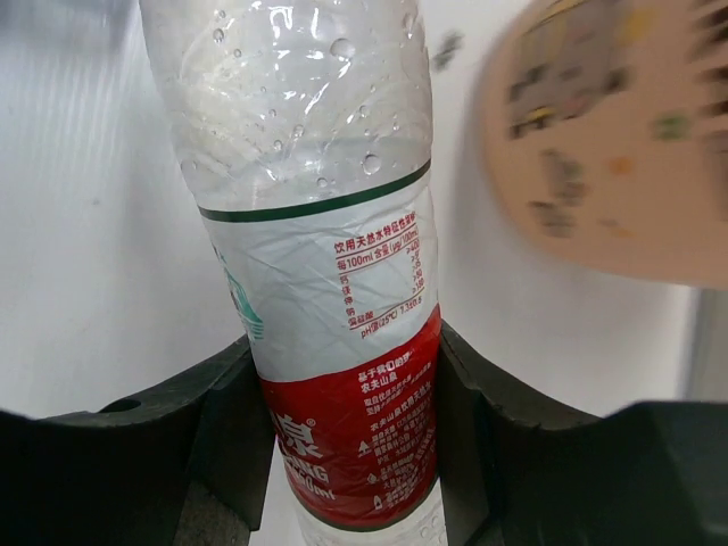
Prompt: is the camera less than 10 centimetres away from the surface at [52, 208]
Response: no

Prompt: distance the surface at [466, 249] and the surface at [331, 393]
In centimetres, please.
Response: 22.8 centimetres

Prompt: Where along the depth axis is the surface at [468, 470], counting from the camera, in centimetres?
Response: 7.9 centimetres

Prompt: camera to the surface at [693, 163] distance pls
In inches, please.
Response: 7.1 inches

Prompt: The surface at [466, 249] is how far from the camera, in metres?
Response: 0.312 metres

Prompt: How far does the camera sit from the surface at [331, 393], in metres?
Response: 0.100 metres

